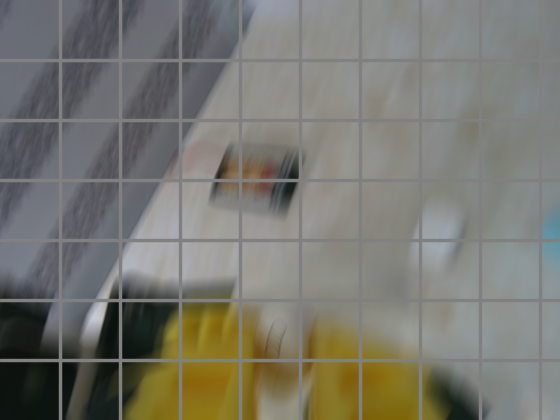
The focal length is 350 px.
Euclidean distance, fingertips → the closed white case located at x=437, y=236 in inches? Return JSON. {"value_in": 11.8}
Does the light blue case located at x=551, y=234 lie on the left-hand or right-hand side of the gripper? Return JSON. {"value": "right"}
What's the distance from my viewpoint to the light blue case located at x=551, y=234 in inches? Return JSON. {"value_in": 11.6}
